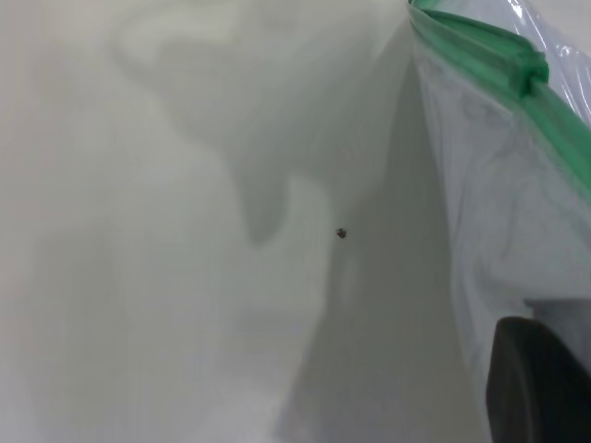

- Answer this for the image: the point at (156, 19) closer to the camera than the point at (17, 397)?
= No.
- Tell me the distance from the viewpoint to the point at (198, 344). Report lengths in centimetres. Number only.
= 26.1
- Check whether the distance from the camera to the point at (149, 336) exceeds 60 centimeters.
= No.
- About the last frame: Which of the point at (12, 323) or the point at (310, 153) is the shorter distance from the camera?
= point at (12, 323)
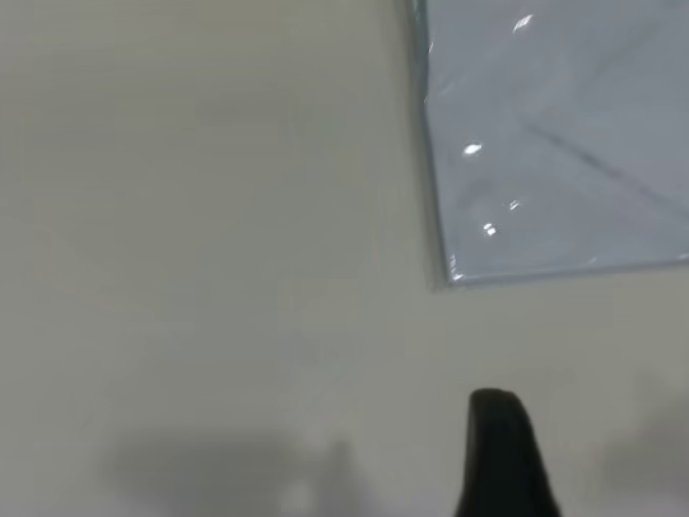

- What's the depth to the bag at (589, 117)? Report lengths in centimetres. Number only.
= 51.7
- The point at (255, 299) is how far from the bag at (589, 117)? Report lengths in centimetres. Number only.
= 25.1
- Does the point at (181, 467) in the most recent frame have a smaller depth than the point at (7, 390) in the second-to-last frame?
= No.
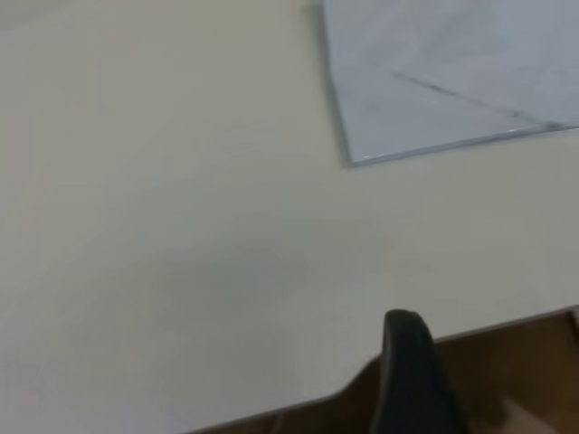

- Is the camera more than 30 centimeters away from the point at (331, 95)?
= Yes.
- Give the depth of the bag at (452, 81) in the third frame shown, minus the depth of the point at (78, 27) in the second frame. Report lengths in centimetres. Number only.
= 9.4
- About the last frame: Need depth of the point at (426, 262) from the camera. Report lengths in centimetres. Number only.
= 51.2
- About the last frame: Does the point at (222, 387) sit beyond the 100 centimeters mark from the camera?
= No.
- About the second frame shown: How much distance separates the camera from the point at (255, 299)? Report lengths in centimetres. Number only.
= 47.2
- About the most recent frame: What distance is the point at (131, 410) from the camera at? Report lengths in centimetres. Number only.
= 45.8
